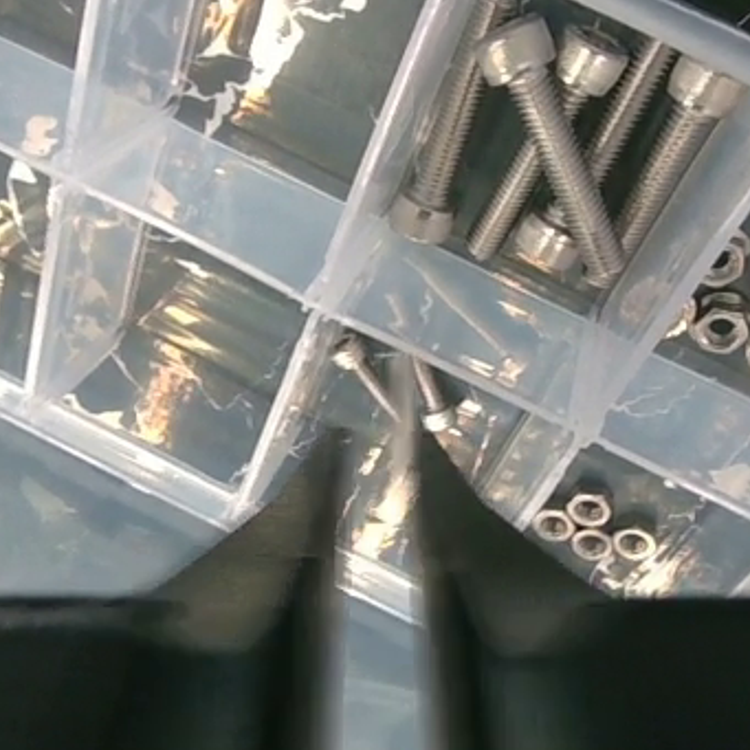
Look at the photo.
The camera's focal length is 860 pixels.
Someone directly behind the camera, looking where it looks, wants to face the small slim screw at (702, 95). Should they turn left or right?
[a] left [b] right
[b] right
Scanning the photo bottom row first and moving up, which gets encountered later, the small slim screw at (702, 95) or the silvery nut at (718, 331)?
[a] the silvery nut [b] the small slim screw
[b] the small slim screw
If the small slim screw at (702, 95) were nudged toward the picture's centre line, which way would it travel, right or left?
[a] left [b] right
[a] left
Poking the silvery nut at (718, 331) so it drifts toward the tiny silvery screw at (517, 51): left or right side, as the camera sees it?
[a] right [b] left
[a] right
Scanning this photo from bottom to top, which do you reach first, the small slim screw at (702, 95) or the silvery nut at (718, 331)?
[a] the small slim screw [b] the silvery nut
[b] the silvery nut
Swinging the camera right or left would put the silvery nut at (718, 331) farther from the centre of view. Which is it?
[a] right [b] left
[b] left
